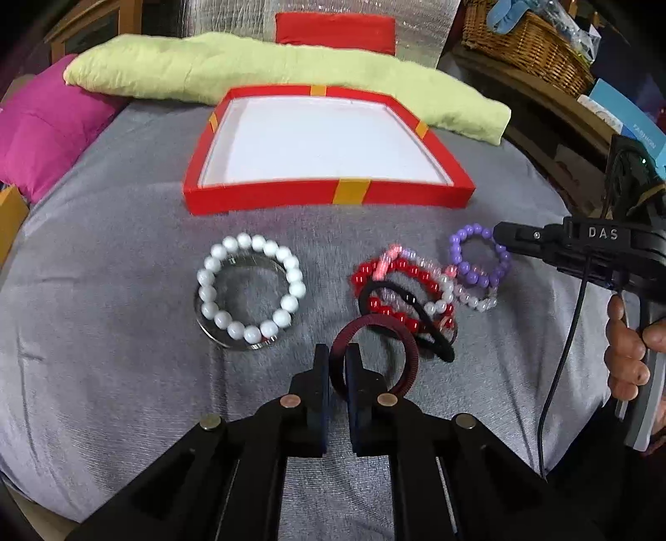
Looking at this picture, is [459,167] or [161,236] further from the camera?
[459,167]

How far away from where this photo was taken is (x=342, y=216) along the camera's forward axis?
0.662ft

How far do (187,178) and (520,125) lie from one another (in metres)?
1.115

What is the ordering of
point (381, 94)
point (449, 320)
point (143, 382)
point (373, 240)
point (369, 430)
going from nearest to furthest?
point (369, 430), point (143, 382), point (449, 320), point (373, 240), point (381, 94)

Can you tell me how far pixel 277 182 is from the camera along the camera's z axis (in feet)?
0.589

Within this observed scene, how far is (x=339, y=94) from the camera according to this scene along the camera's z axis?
0.331 m

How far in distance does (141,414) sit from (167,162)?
9.82 inches

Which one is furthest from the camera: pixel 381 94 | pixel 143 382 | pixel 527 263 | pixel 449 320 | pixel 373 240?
pixel 381 94

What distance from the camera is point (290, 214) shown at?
196mm

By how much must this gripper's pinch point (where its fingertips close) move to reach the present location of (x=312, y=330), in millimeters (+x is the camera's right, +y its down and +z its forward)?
(-11, -9, 17)

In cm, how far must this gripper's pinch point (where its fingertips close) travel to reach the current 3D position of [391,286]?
5.8

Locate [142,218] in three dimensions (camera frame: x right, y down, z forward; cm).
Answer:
(-16.5, -5.8, 17.2)

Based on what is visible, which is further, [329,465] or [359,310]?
[359,310]

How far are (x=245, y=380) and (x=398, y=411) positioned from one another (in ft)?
0.292

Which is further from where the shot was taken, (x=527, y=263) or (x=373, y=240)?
(x=527, y=263)

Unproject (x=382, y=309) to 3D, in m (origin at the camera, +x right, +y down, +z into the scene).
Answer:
(0.030, 0.015, 0.153)

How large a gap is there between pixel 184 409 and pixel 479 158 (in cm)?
51.1

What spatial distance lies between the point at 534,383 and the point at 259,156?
1.089ft

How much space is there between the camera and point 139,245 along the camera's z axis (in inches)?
6.19

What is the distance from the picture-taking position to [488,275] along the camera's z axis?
0.189 meters

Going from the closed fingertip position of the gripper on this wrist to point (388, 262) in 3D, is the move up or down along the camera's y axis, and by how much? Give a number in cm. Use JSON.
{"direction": "up", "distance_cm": 5.0}

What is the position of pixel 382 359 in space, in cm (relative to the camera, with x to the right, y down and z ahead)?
(2.9, 4.4, 14.5)

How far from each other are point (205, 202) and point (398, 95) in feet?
1.275

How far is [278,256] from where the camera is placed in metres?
0.159

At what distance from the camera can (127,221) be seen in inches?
6.59

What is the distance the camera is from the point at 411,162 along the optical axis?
262mm

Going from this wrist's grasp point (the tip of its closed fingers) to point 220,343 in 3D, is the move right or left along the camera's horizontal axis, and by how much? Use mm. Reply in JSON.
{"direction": "left", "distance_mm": 63}
